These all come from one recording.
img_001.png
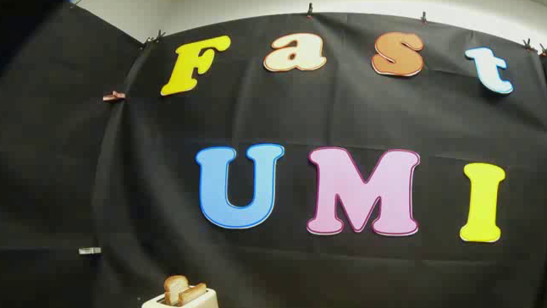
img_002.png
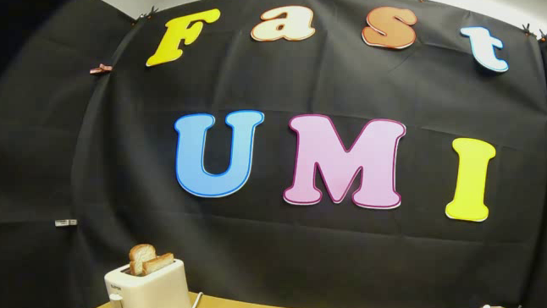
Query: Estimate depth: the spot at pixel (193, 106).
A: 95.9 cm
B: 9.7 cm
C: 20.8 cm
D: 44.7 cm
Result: A
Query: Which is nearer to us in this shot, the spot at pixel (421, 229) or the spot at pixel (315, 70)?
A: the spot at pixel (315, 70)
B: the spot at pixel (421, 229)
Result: B
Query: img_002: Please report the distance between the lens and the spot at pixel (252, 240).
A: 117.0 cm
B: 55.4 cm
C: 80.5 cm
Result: C
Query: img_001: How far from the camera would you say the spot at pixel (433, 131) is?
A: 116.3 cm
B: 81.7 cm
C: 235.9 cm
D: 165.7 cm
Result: B
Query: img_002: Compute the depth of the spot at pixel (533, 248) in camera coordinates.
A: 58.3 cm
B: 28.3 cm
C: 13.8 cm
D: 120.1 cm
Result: A
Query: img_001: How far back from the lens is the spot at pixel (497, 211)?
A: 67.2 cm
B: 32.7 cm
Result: A
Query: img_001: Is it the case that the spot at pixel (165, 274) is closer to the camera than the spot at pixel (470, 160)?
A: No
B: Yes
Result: A
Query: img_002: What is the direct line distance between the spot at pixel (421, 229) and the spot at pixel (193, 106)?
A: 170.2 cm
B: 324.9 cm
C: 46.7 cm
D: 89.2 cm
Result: D
